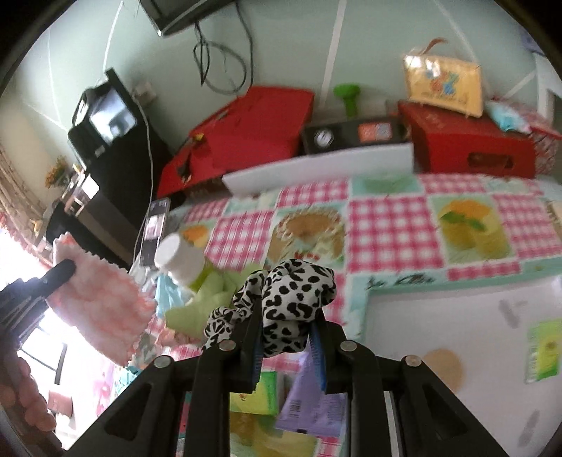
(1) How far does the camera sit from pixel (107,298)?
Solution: 13.5 cm.
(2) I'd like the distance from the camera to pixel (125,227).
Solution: 67.1 cm.
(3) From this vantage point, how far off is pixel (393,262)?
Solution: 23.2 cm.
